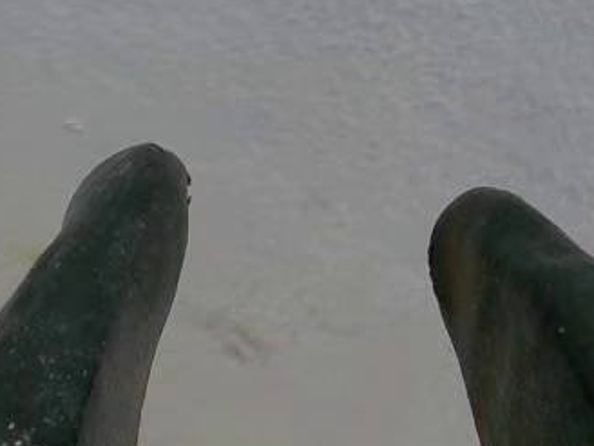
the surface at [488, 329] depth (from camera) (metres): 0.087
the surface at [585, 40]–the surface at [500, 17] distance (metres): 0.018
depth order the surface at [500, 17] vs the surface at [156, 120] - farther: surface at [156, 120]
